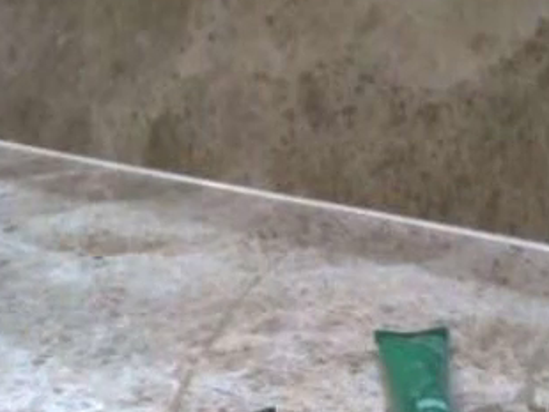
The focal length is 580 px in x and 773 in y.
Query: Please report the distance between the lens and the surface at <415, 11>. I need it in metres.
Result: ~0.347 metres
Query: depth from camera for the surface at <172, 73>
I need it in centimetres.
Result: ~44.3 centimetres
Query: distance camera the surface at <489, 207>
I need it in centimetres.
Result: ~35.6 centimetres
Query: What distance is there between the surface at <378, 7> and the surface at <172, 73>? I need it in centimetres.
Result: ~16.2 centimetres
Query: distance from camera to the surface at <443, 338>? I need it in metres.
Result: ~0.279 metres
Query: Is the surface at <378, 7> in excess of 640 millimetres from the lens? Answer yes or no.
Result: no
